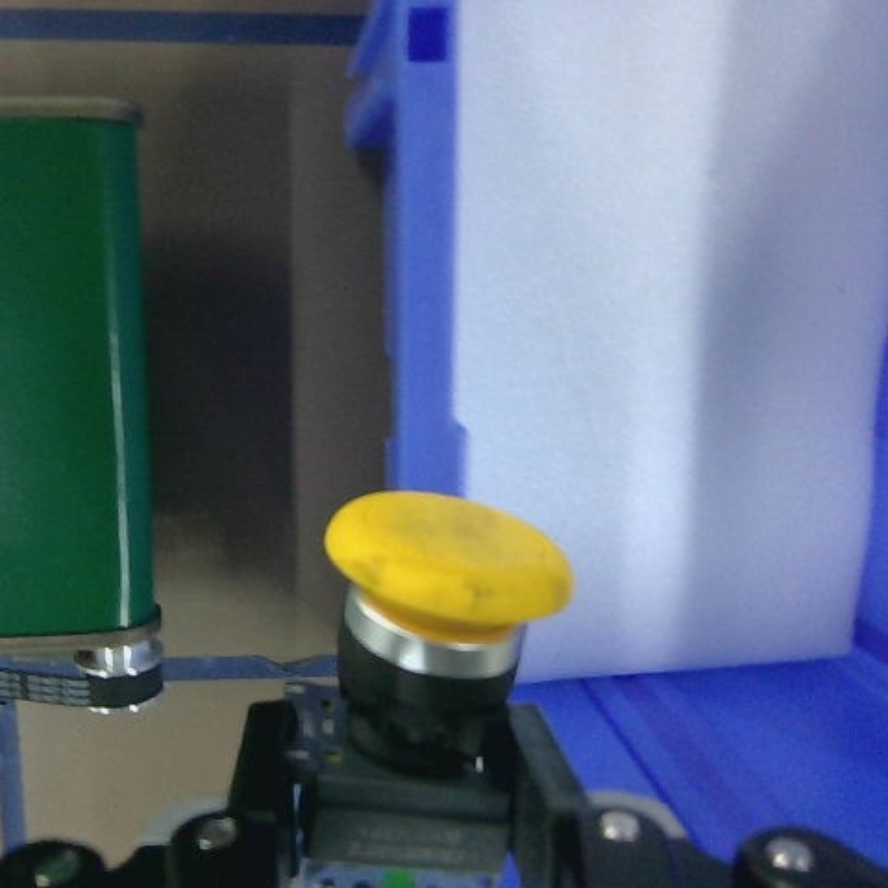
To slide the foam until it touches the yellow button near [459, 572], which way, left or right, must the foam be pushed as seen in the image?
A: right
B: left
B: left
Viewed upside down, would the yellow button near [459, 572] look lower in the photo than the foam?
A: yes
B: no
B: no
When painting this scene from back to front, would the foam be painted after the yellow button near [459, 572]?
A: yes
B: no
B: no
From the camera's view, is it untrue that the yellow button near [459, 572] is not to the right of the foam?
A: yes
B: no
B: no
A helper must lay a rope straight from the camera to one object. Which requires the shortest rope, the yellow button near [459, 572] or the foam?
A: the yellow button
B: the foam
A: the yellow button
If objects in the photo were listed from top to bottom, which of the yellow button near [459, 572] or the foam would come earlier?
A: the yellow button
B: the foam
B: the foam
